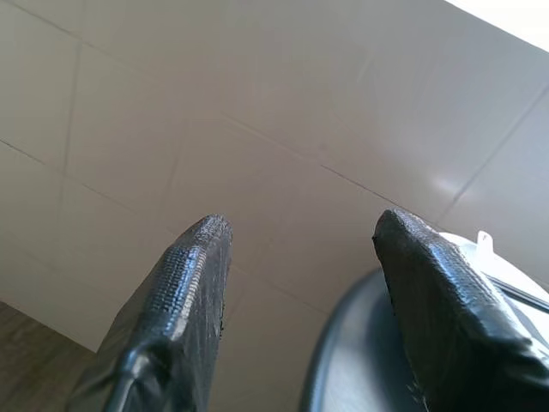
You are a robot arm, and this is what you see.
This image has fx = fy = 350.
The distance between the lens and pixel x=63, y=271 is 0.793 m.
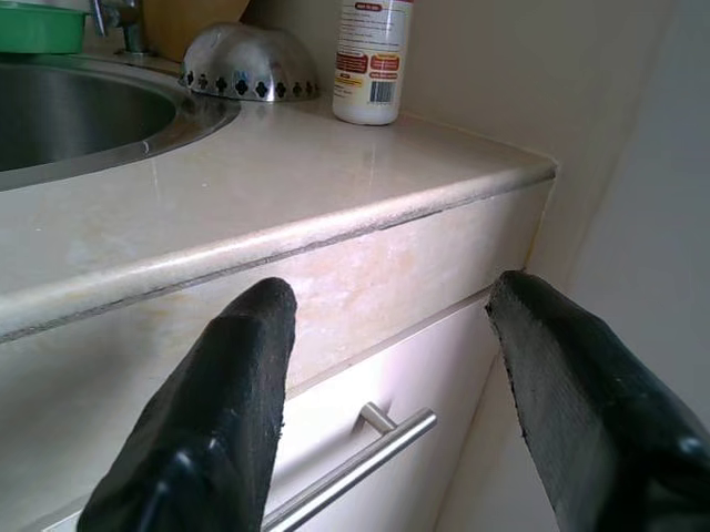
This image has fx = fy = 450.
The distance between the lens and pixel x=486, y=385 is 0.363 m.
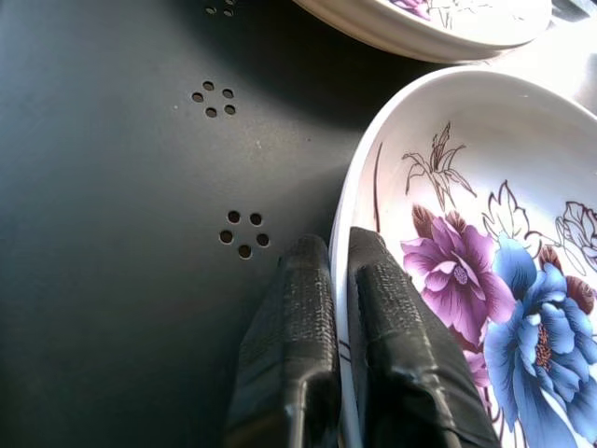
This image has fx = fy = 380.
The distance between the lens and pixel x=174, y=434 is 0.087 m.
